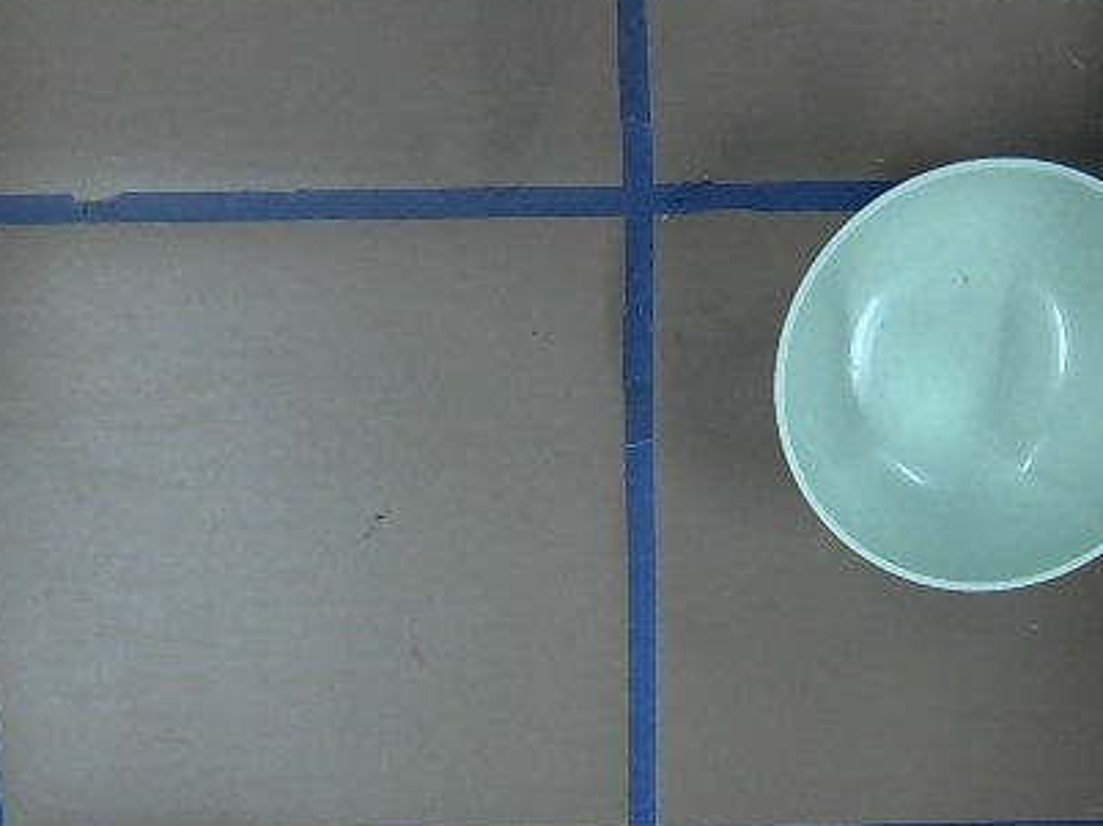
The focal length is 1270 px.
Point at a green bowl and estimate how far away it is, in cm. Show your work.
Pixel: (991, 355)
Edges: (990, 160), (990, 588)
Size in the image = 588 − 160 = 428 px
Real size ≈ 13.3 cm
Depth = focal length × real size / size in the image = 1270 × 13.3 / 428 = 39.5 cm
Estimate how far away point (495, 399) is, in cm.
44.4
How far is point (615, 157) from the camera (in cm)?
42.7
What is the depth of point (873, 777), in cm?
48.0
